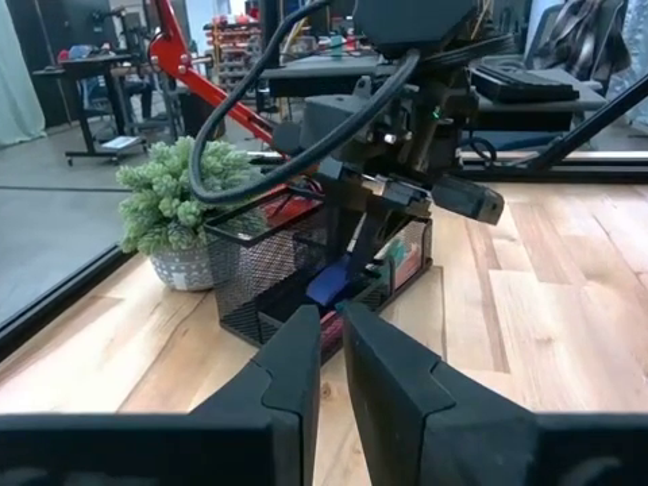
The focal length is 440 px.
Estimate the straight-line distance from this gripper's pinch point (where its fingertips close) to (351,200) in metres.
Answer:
0.226

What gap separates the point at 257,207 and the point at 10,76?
15.247 ft

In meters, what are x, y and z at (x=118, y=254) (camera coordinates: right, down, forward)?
(-0.230, 0.013, 0.471)

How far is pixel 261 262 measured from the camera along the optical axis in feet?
1.119

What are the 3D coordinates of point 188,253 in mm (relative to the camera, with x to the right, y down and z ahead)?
(-121, 9, 381)

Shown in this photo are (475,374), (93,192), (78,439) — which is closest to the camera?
(78,439)

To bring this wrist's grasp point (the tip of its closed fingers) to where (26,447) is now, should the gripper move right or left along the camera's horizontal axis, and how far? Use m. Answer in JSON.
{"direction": "left", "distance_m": 0.026}

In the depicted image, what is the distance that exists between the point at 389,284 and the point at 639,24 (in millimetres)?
3919

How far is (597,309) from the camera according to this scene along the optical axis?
1.245 ft

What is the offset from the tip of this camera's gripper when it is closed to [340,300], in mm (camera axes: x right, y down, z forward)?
(11, 28, 254)

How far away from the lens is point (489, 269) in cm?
44.6

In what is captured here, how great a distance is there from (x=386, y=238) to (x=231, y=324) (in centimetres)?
14.5

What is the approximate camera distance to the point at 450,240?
50.4cm

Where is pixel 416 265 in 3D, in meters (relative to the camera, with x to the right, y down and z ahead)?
(0.091, 0.022, 0.445)

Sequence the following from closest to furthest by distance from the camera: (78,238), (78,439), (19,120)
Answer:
(78,439) < (78,238) < (19,120)

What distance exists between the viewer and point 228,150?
0.429 m

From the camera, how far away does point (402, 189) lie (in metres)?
0.309

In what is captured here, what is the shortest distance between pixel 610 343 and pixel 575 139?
43.1cm

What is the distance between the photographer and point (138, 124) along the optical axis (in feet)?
12.155

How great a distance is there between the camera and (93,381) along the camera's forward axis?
1.023ft

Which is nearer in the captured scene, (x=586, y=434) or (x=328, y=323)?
(x=586, y=434)

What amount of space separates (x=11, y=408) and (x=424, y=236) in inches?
14.89

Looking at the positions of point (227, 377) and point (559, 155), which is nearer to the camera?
point (227, 377)

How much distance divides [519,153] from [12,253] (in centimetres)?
239.5

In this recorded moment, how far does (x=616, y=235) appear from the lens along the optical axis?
491 mm

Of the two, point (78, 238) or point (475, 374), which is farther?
point (78, 238)

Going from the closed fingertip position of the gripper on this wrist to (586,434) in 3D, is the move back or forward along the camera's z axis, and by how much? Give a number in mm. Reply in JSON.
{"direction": "back", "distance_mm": 74}
